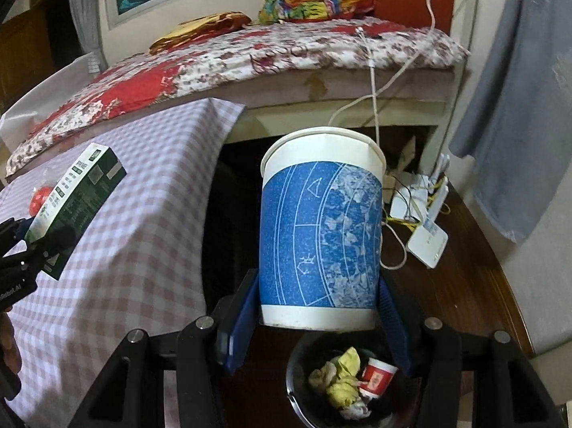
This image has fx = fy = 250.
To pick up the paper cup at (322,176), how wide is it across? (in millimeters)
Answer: ~52 millimeters
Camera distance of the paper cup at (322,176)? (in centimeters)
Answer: ~10.1 centimeters
